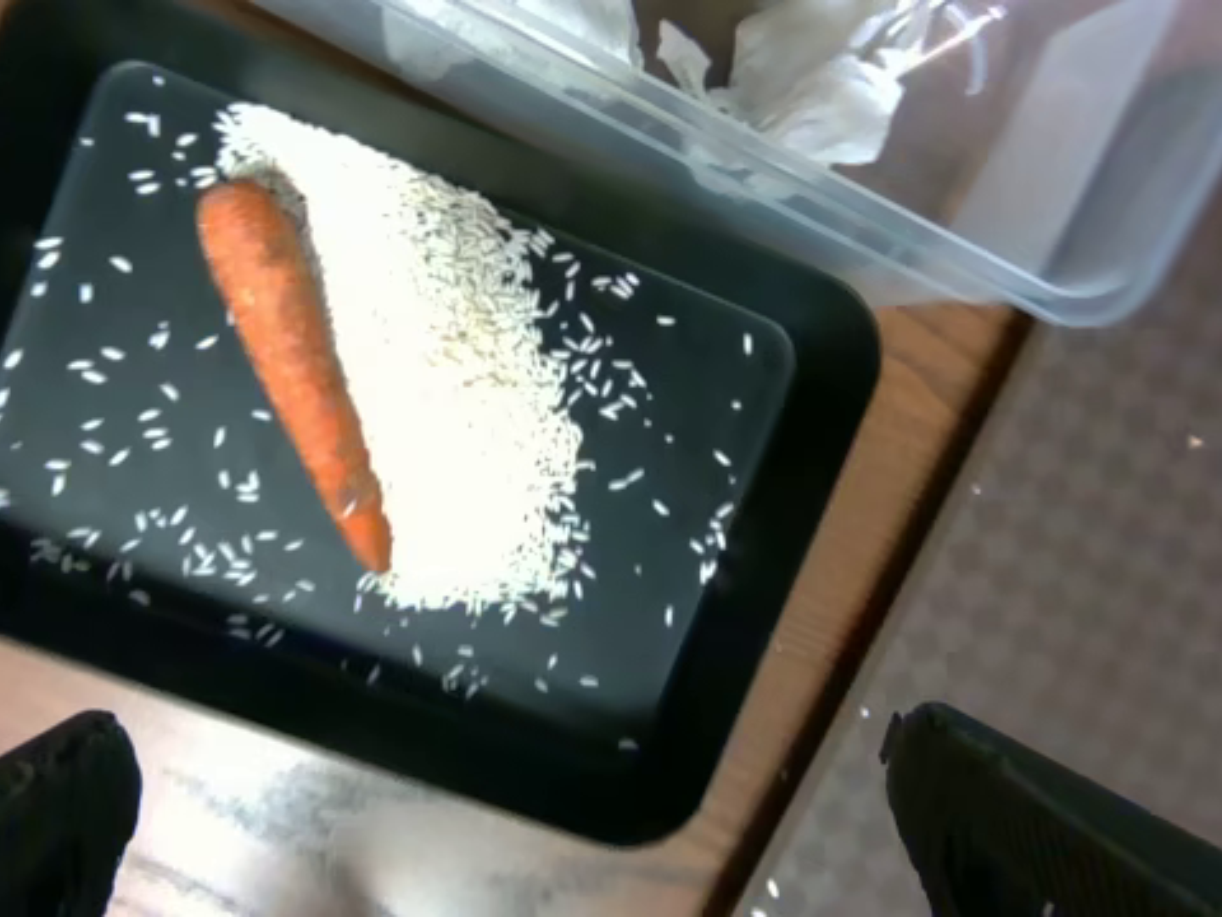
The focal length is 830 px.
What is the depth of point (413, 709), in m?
0.284
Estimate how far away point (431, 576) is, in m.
0.284
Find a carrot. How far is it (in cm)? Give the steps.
Position in the image: (248, 233)
Edges: (225, 186), (387, 566)
Apparent size = sqrt((387 - 225)**2 + (566 - 186)**2) = 413 px
Real size ~ 12.8 cm
Depth = focal length * real size / apparent size = 830 * 12.8 / 413 = 25.7 cm
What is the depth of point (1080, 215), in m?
0.217
